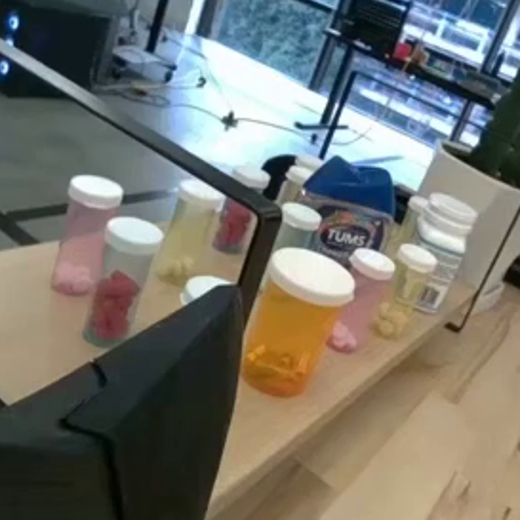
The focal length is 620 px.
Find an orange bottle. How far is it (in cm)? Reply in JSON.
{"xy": [292, 322], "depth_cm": 30.6}
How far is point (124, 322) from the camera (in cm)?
30.9
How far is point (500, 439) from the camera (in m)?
0.44
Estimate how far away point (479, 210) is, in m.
0.57
